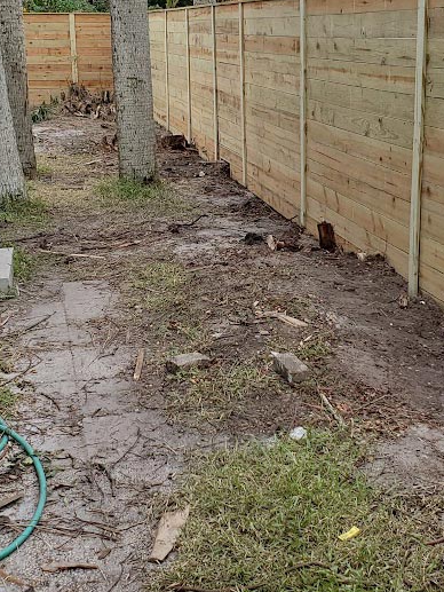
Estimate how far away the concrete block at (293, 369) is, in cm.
451.6
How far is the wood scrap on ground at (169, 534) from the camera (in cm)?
325.6
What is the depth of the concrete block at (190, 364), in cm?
483.6
